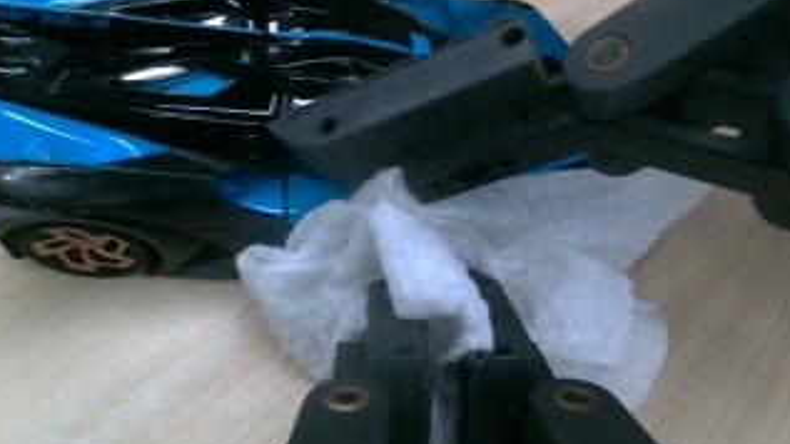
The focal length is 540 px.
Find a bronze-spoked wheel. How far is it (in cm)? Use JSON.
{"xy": [90, 250], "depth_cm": 9.7}
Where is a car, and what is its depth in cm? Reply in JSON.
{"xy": [66, 108], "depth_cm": 9.0}
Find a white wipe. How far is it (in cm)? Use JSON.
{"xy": [552, 233], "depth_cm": 10.3}
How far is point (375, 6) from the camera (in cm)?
11.0
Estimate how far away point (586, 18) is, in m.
0.178
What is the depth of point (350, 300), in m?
0.087
